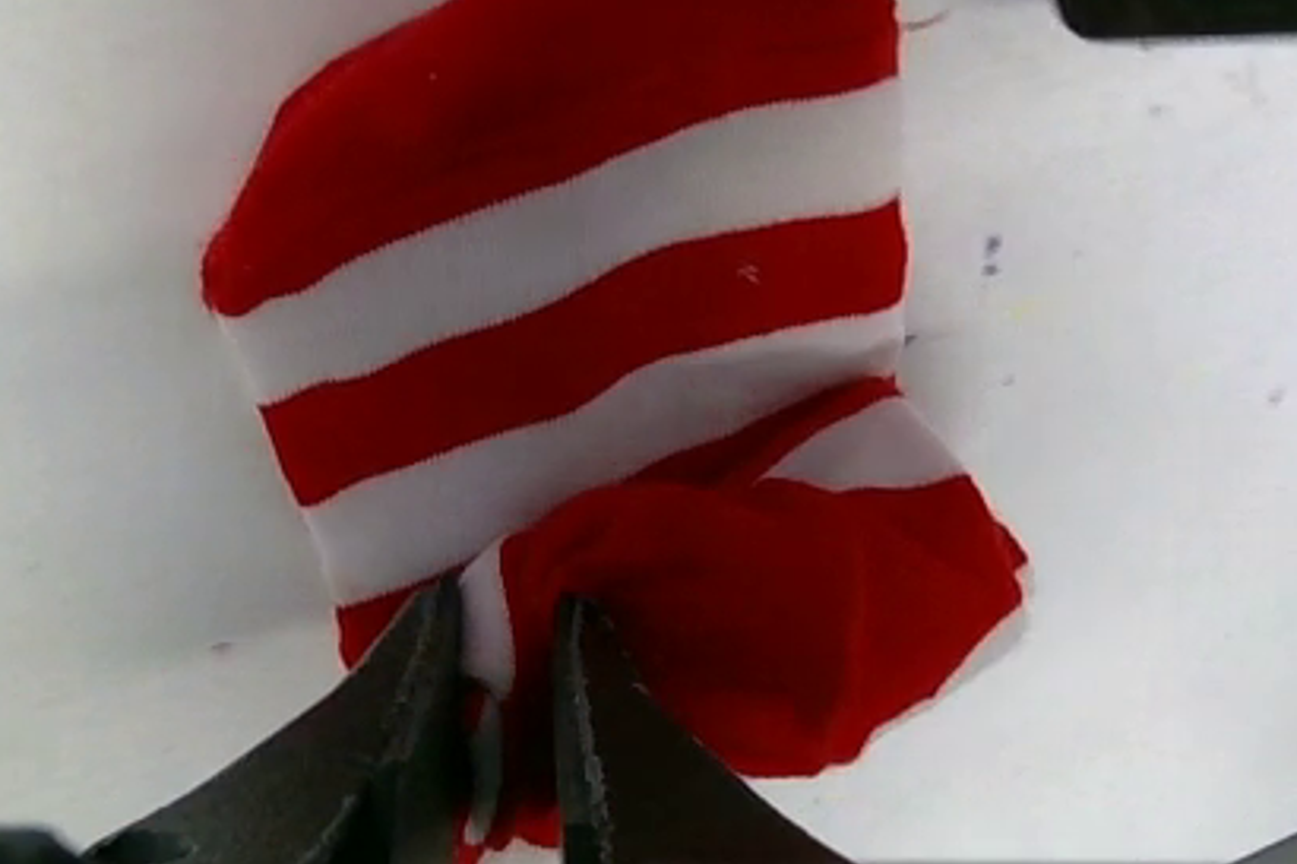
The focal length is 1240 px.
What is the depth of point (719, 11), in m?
0.133
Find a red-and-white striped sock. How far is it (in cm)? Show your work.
Location: (555, 273)
Opposite edges: (299, 502), (904, 268)
Apparent span = √((904 - 299)² + (502 - 268)²) = 649 px
Physical span ≈ 7.9 cm
Distance = focal length × physical span / apparent span = 1240 × 7.9 / 649 = 15.1 cm
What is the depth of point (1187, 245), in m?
0.184
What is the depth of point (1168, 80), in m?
0.168
